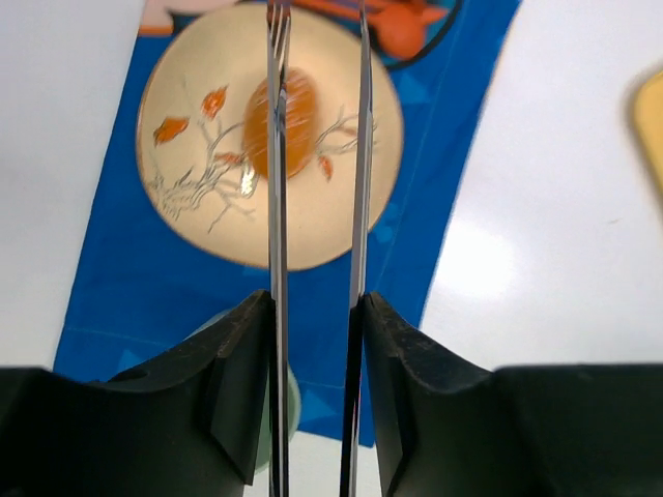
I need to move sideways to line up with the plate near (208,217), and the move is 9.3cm to the left.
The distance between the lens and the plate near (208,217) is 32.1cm.
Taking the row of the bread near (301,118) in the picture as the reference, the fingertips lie below it.
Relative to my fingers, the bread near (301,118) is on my left.
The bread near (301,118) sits 32.4cm from the camera.
